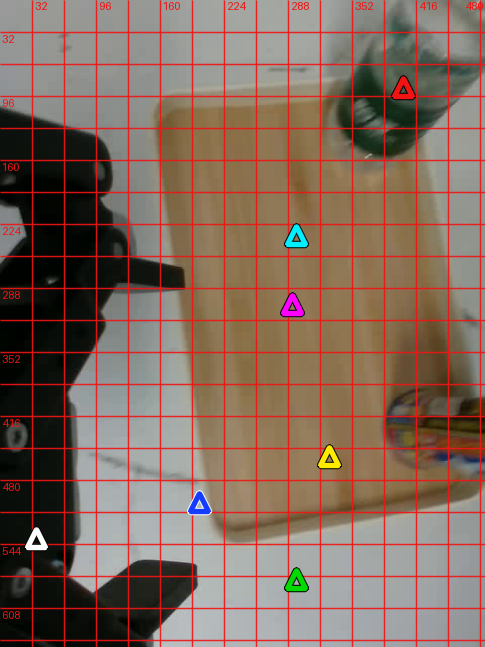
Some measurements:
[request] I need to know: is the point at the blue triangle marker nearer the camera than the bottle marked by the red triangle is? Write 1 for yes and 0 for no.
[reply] 0
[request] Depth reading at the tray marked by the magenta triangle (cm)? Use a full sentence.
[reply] The photo places the tray marked by the magenta triangle at a depth of 42.0 cm.
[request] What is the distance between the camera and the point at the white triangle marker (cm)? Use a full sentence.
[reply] The point at the white triangle marker sits 10.5 cm from the camera.
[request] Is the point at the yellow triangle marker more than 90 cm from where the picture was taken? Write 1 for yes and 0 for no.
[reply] 0
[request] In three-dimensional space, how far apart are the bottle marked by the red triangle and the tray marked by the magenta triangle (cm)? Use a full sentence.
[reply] The real-world distance between the bottle marked by the red triangle and the tray marked by the magenta triangle is approximately 15.4 cm.
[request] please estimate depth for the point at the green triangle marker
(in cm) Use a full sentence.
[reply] From the viewpoint of this photo, the point at the green triangle marker is 39.5 cm away.
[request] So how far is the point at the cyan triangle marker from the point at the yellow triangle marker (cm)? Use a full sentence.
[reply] The actual distance between the point at the cyan triangle marker and the point at the yellow triangle marker is close to 15.3 cm.
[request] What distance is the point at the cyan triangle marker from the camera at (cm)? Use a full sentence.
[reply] From the lens, the point at the cyan triangle marker is about 42.7 cm away.
